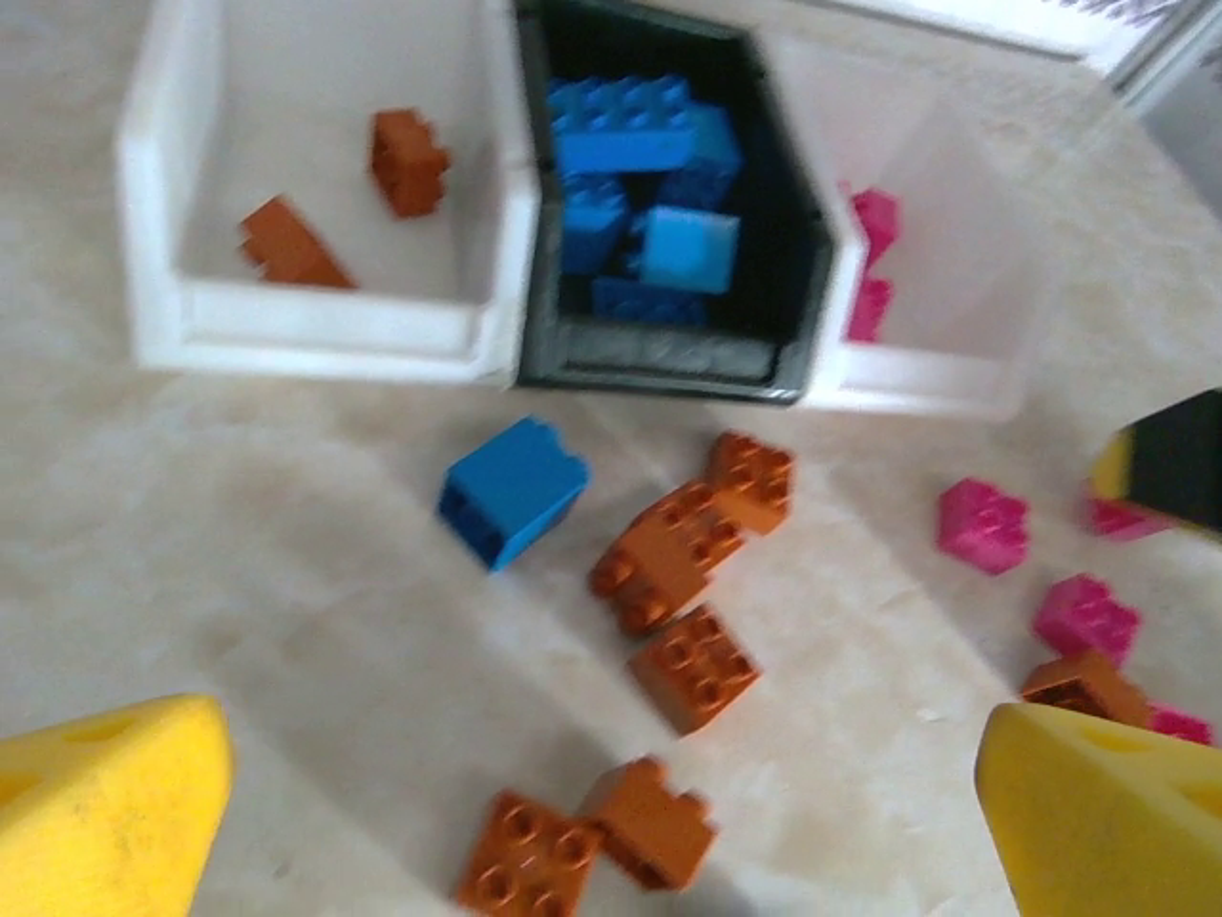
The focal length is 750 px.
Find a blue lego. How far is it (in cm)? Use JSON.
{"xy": [520, 482], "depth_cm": 24.9}
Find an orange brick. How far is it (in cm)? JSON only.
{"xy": [659, 835], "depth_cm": 20.8}
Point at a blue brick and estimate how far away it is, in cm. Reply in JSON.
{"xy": [701, 182], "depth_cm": 33.7}
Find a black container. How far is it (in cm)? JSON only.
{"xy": [749, 354], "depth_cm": 30.0}
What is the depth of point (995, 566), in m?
0.332
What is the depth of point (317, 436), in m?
0.269
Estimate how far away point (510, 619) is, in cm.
25.8
